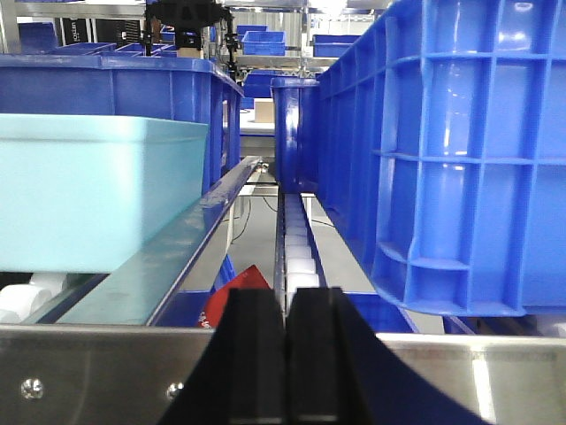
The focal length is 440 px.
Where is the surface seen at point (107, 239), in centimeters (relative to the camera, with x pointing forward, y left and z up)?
(28.5, 11.4, -2.7)

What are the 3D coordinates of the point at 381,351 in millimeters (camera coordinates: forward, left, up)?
(82, -18, -29)

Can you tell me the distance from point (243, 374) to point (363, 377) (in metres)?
0.021

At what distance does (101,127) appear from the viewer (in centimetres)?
26.6

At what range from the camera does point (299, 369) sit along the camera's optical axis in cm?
8.0

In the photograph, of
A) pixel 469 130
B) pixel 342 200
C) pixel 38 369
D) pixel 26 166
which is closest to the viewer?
pixel 38 369

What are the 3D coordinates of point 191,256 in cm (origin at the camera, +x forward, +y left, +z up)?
(32.0, 6.7, -4.3)

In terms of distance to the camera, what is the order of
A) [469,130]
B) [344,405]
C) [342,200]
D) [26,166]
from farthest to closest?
[342,200]
[26,166]
[469,130]
[344,405]

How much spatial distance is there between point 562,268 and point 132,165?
26.4 cm

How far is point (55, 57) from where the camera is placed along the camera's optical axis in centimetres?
49.7

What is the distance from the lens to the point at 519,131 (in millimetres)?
222

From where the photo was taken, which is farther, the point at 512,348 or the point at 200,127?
the point at 200,127

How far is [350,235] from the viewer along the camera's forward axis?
37.9 centimetres

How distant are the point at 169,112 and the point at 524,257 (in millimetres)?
409

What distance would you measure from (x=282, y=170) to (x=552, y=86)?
1.629ft

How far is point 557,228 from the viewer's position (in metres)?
0.242

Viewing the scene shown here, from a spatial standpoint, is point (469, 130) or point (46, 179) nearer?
point (469, 130)

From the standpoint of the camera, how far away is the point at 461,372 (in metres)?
0.189

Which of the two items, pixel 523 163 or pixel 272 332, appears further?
pixel 523 163

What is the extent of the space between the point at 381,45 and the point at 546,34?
0.296 feet

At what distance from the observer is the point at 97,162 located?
0.890ft

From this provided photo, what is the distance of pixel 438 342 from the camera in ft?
0.628

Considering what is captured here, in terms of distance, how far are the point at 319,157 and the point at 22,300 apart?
1.468ft
